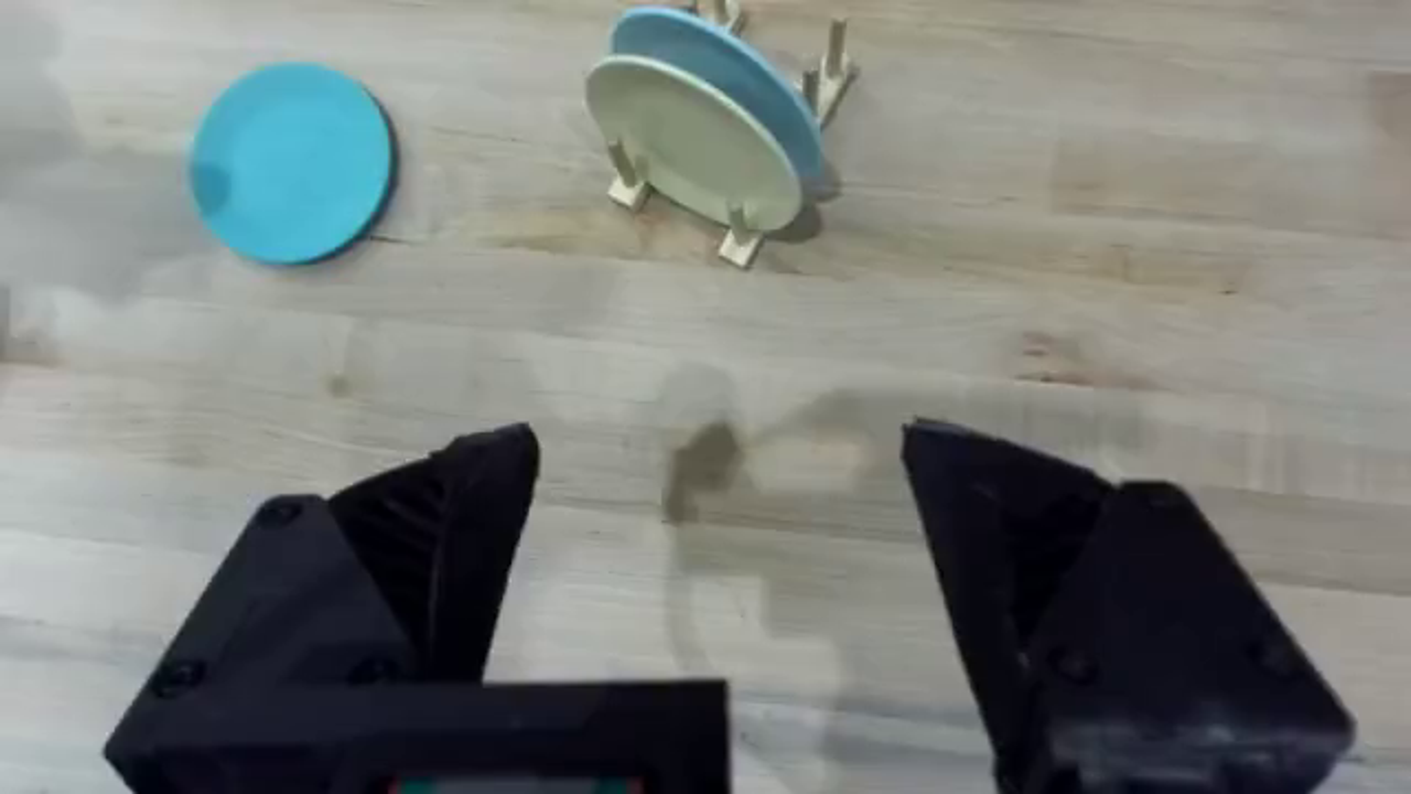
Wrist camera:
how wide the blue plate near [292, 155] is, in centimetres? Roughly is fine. 12 centimetres
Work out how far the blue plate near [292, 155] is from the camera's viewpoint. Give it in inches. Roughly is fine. 18 inches
